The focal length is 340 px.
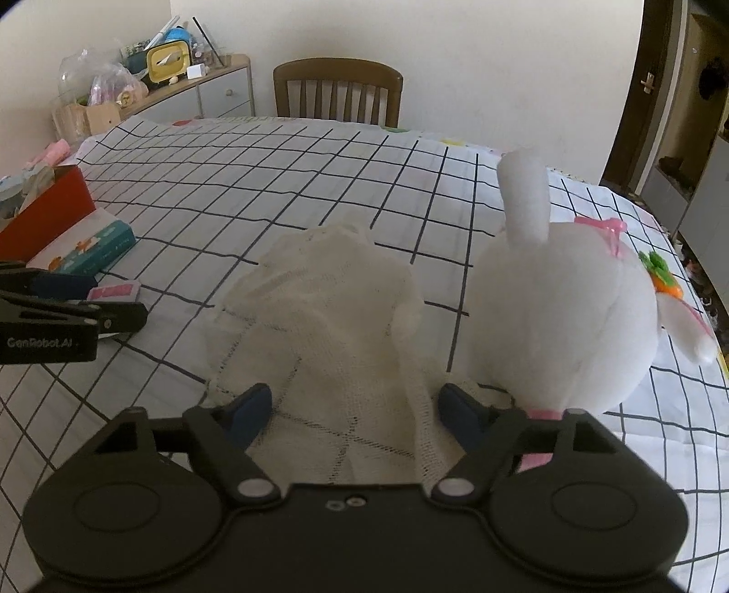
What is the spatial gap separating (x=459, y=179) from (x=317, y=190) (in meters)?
0.146

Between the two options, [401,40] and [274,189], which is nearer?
[274,189]

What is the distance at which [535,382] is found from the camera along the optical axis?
5.01 inches

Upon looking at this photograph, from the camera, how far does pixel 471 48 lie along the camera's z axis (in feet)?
2.445

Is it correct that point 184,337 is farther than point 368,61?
No

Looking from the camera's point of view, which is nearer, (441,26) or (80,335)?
(80,335)

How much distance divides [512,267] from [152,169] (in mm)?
429

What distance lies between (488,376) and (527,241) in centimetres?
7.4

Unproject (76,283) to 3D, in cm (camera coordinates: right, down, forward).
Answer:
(-20.9, -2.1, 18.9)

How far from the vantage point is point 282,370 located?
17.0cm

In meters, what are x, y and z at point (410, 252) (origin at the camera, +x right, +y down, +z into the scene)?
(0.038, -0.041, 0.237)

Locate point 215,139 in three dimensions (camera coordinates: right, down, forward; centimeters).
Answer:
(-19.8, -23.9, 40.0)

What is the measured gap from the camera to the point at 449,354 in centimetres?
18.1

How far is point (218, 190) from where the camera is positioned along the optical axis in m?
0.300

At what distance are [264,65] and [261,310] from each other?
1.161 metres

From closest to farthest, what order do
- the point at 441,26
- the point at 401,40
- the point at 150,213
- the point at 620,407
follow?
the point at 620,407 < the point at 150,213 < the point at 441,26 < the point at 401,40

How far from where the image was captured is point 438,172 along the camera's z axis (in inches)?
12.84

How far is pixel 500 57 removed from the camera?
28.95 inches

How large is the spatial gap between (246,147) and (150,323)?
0.279m

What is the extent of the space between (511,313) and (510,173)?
0.059m

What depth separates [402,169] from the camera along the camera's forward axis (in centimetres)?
32.7

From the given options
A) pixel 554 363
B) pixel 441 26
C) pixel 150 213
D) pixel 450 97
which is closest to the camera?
pixel 554 363

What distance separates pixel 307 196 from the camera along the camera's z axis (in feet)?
0.943
